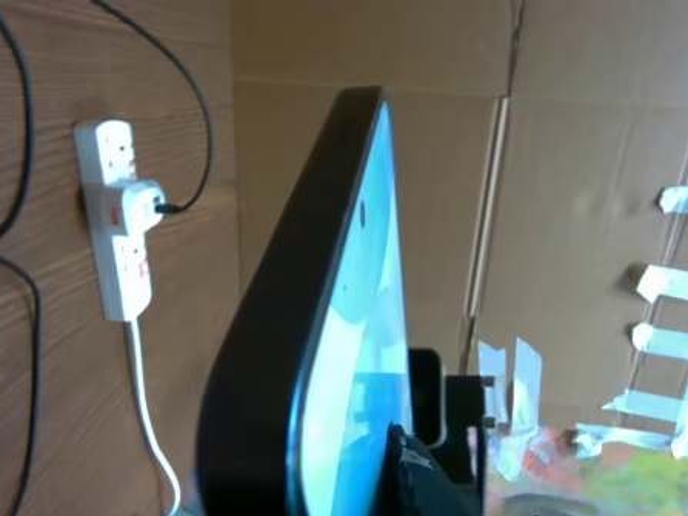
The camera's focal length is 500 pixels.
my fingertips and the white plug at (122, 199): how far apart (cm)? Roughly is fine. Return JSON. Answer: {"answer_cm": 44}
